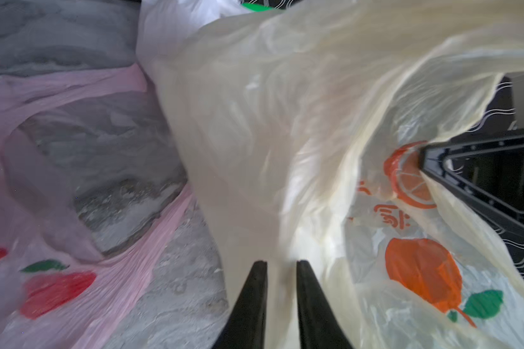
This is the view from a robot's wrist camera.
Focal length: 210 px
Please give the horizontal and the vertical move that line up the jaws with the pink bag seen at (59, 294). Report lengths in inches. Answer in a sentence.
To line the gripper up with the pink bag seen at (59, 294), it should move 8.9 inches left and 5.0 inches down.
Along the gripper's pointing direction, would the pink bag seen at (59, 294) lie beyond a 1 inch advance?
Yes
